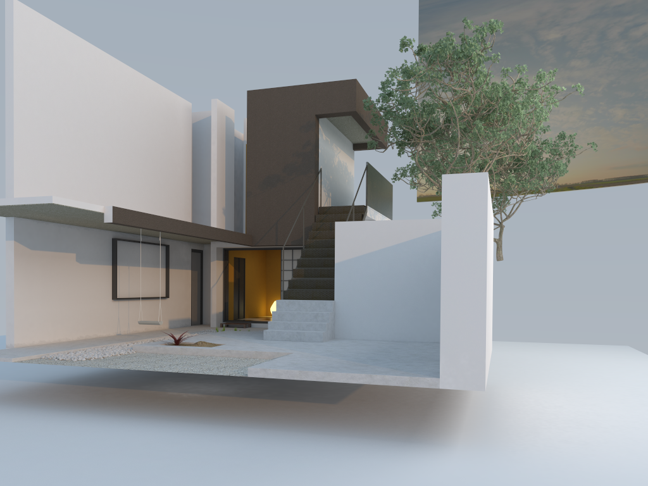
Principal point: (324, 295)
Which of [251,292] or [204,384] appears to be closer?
[204,384]

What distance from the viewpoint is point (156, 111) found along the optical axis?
42.9 ft

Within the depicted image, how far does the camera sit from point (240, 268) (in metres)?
15.6

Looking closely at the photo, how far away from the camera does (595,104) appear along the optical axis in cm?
2085

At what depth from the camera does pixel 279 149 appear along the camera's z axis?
13323mm

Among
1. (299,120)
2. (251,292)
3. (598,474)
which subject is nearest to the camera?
(598,474)

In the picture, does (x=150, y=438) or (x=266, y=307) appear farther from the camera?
(x=266, y=307)

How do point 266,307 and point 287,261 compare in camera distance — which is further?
point 266,307

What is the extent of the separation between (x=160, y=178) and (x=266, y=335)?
5354mm

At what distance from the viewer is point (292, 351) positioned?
8600 mm

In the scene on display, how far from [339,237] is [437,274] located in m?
1.99

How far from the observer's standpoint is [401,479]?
16.7ft

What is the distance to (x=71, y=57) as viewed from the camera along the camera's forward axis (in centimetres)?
1049

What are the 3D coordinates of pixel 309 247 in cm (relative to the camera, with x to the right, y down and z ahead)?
(-32, -106, 1236)

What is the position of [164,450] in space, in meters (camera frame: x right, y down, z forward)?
(-1.69, 1.65, 5.94)

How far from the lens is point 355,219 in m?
12.8

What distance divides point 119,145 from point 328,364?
24.8ft

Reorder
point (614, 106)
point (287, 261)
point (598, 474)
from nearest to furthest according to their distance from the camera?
point (598, 474), point (287, 261), point (614, 106)

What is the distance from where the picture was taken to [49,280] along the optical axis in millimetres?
10042

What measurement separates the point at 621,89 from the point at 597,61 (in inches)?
59.6

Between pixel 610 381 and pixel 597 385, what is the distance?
0.54 meters

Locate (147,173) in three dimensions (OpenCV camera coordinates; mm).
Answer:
(-4033, -2794, 12786)

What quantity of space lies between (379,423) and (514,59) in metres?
20.3
